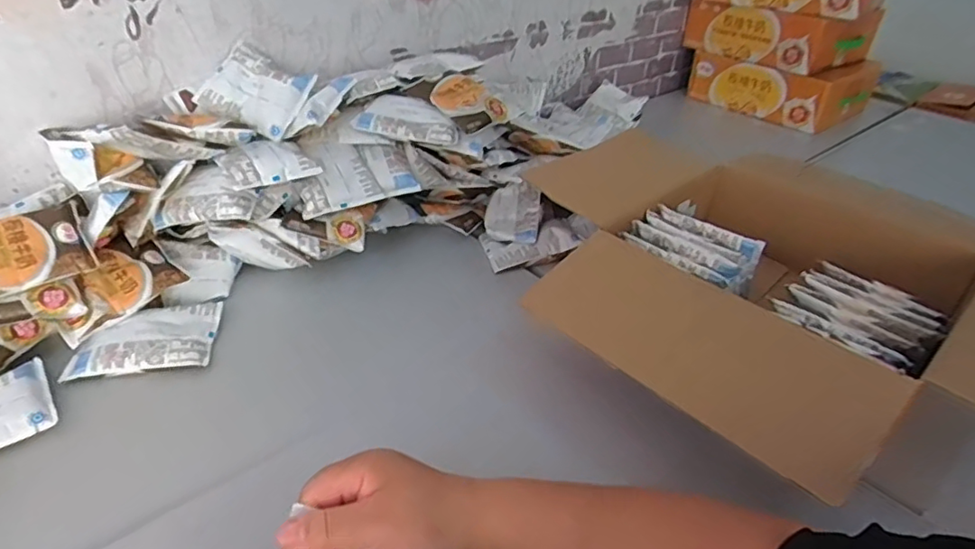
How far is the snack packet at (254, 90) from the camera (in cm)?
70.8
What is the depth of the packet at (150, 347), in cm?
60.7
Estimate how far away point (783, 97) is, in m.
1.279
